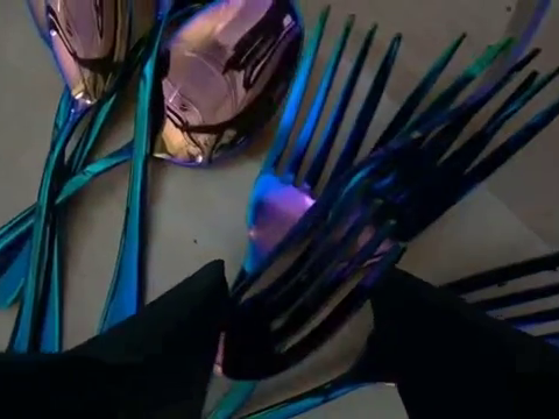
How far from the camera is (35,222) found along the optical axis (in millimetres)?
128

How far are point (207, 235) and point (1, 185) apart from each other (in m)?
0.089

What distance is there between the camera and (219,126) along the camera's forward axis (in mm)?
113

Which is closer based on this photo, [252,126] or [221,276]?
[221,276]

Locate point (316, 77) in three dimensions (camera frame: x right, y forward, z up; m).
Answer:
(0.011, 0.115, 0.040)

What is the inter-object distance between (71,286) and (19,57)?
9.0cm

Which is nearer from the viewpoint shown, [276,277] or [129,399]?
[129,399]

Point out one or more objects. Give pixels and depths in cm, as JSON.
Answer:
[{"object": "fork", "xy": [372, 221], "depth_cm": 9.8}, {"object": "spoons", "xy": [221, 70], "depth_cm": 11.0}]

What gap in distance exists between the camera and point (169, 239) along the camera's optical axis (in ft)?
0.416

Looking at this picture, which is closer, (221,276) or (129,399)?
(129,399)

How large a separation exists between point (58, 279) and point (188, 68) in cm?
8.8

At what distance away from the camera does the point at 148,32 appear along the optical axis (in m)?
0.119

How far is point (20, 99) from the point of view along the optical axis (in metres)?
0.139

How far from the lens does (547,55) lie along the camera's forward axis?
103 millimetres

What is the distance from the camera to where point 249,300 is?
10.1 cm

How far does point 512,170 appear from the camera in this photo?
0.105m

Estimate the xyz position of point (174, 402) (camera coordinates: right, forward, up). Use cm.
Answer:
(-1.7, 6.0, -3.1)
